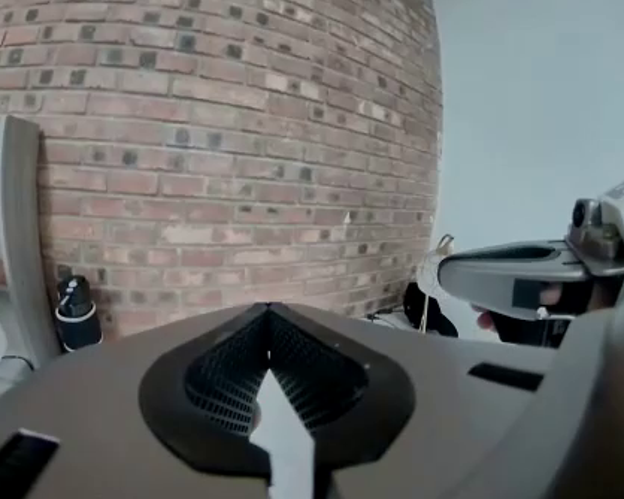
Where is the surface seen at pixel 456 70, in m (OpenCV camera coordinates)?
(0.704, -0.750, 0.765)

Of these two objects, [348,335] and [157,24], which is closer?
[348,335]

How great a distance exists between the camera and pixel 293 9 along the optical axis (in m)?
0.411

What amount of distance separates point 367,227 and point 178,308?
0.638 meters

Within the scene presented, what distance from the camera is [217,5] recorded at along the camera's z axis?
1.031 ft

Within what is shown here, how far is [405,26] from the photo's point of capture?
0.630 m

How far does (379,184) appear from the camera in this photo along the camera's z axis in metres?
0.761

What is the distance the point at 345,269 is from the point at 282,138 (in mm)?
476

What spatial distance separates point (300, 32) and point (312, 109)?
23.6 cm

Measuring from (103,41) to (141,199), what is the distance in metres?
0.392

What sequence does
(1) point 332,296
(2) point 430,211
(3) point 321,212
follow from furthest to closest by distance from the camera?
1. (2) point 430,211
2. (1) point 332,296
3. (3) point 321,212

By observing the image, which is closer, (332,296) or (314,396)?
(314,396)

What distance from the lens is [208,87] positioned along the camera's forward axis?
0.390 meters

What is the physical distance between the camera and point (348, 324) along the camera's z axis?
0.286 ft

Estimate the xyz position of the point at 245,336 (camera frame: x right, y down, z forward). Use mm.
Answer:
(-25, 36, 87)

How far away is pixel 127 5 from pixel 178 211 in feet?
1.749

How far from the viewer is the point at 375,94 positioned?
2.111 ft

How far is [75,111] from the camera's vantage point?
0.833 ft

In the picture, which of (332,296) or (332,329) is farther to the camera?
(332,296)

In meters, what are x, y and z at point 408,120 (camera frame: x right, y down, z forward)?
(0.387, -0.468, 0.756)

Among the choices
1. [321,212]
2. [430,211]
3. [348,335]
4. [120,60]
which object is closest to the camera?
[348,335]

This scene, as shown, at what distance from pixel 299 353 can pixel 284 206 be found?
1.758 ft

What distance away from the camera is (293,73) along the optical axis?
0.483 meters
